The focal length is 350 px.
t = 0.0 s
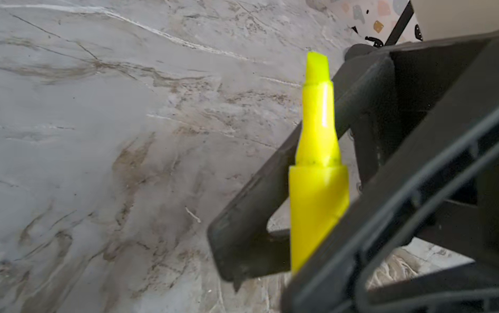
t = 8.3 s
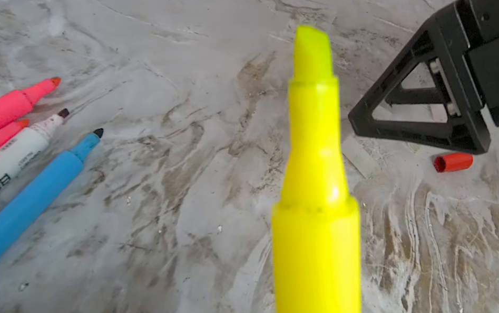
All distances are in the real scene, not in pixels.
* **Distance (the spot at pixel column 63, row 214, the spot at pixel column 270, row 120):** 15.3 cm
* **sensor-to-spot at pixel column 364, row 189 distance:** 28.7 cm
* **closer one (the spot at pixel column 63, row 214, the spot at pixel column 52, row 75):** The spot at pixel column 63, row 214
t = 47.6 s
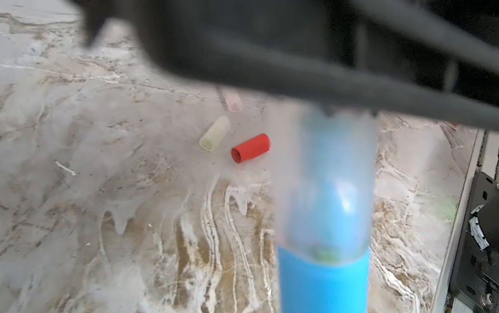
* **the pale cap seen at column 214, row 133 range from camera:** 36.9 cm
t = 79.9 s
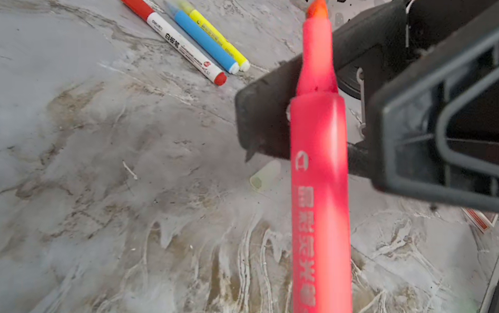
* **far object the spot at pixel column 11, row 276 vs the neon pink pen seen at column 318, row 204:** The spot at pixel column 11, row 276
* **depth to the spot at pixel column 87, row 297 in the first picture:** 26.8 cm
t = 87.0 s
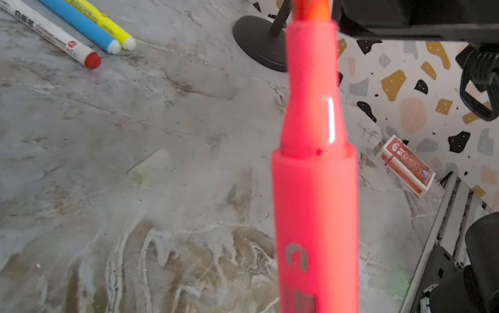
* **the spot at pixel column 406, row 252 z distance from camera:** 40.6 cm
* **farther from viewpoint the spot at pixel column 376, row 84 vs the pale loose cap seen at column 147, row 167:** The spot at pixel column 376, row 84
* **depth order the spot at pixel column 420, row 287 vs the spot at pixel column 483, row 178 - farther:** The spot at pixel column 483, row 178
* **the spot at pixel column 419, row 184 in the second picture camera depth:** 30.1 cm
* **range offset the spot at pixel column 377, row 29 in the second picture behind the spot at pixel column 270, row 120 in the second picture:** 11.2 cm
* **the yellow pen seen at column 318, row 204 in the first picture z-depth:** 8.4 cm
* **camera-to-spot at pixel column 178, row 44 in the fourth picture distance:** 42.8 cm
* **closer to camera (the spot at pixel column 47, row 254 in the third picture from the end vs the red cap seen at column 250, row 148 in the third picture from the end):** The spot at pixel column 47, row 254 in the third picture from the end
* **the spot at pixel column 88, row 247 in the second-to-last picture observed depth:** 26.6 cm
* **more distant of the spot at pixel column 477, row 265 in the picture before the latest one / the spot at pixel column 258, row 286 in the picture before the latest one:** The spot at pixel column 477, row 265 in the picture before the latest one
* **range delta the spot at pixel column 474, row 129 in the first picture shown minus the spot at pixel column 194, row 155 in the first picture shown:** -30.5 cm
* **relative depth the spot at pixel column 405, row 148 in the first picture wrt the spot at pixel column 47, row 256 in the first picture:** -20.8 cm
